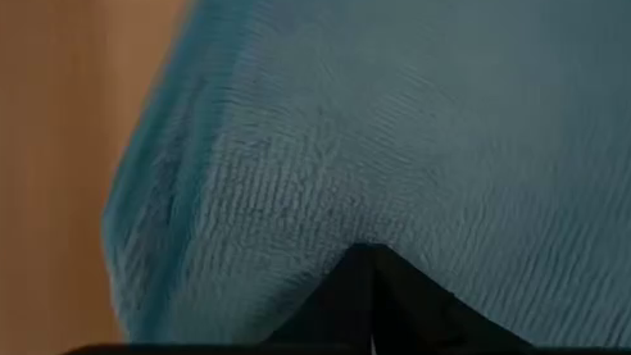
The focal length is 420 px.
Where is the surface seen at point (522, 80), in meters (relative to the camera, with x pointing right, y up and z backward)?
(0.051, 0.024, -0.100)

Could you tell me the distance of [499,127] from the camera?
10.1cm

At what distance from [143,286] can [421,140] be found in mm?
74

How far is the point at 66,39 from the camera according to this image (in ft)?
0.299

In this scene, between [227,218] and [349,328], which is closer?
[349,328]

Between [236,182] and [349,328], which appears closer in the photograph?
[349,328]

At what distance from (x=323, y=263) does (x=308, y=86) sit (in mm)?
42

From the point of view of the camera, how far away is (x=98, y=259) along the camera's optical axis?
0.094 meters

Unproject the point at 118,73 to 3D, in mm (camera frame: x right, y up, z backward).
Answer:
(-42, 22, -92)

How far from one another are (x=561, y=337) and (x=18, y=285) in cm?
13.1

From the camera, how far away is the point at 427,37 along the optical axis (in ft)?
0.323

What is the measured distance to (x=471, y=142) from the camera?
0.330 feet

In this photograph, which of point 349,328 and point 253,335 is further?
point 253,335

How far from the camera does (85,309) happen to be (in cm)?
9.3

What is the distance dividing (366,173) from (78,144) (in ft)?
0.209

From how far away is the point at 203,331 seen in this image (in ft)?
0.324

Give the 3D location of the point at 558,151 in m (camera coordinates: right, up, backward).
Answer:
(0.062, 0.007, -0.102)

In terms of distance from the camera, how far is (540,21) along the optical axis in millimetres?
100

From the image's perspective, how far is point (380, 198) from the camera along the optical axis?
0.328ft

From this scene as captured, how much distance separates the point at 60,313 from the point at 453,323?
0.084m

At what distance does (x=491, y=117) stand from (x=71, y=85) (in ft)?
0.314
